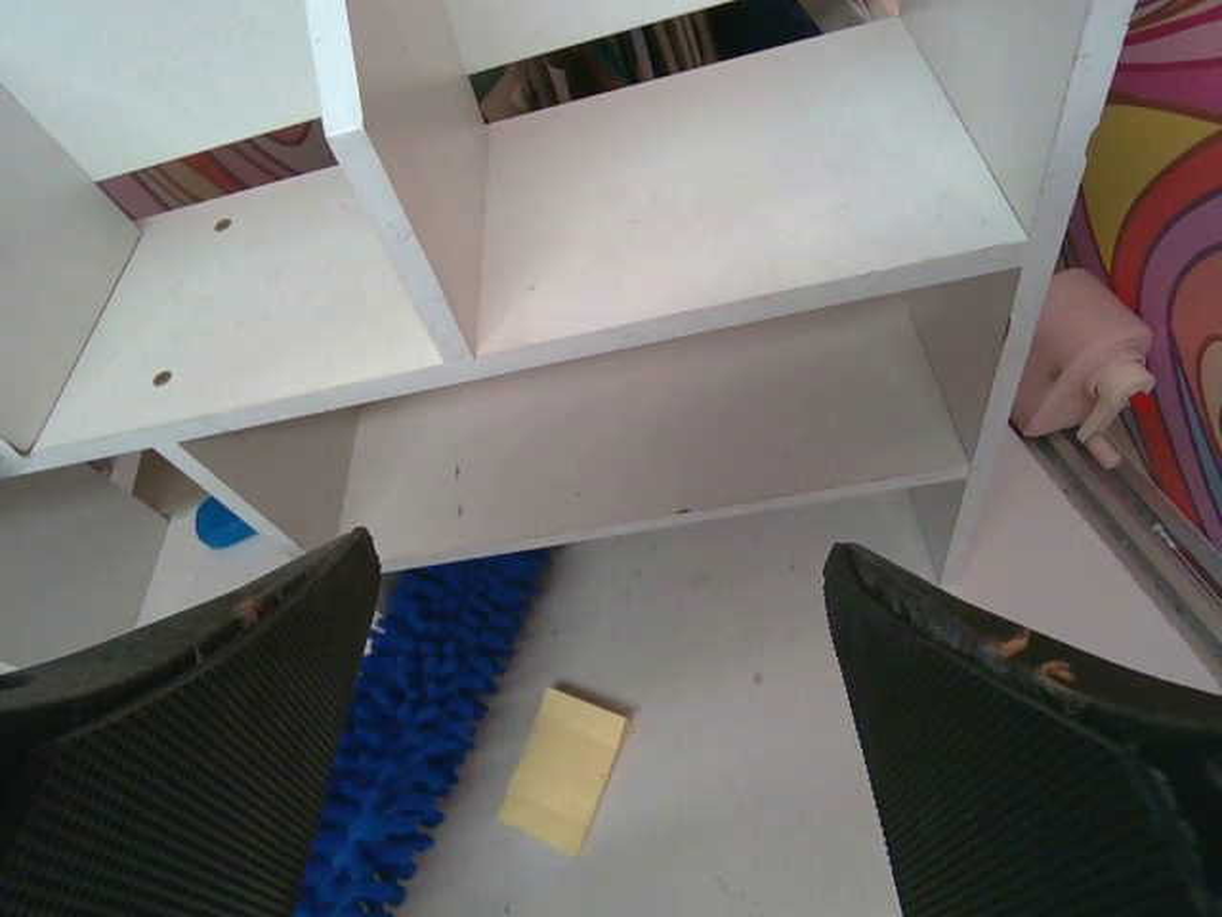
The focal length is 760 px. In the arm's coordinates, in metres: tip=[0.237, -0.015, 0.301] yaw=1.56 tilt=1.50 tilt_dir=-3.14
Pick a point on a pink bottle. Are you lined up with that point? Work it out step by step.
Pink bottle: pixel (1083, 371)
Where the gripper would land if it went straight down: (750, 832)
Error right in the picture ≈ 0.214 m
Error up in the picture ≈ 0.219 m
Picture right, in the arm's axes = (cos(yaw), sin(yaw)) = (cos(1.56), sin(1.56)) = (0.011, 1.000)
Picture up, in the arm's axes = (-sin(yaw), cos(yaw)) = (-1.000, 0.011)
Move = error right · picture right + error up · picture up = 0.214 · (0.011, 1.000) + 0.219 · (-1.000, 0.011) = (-0.217, 0.216) m
Goal = tip + move = (0.237, -0.015) + (-0.217, 0.216) = (0.020, 0.201) m
Distance to move = √((-0.217)² + 0.216²) = 0.306 m
Lined up (within 0.02 m)? 0.306 ≥ 0.02, so no
